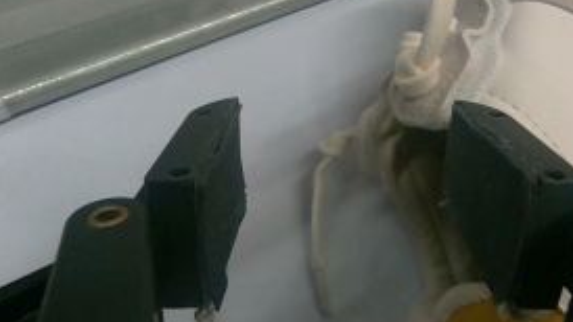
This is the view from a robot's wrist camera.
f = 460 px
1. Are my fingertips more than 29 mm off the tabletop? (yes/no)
Yes.
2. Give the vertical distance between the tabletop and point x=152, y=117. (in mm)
It's 0 mm up.
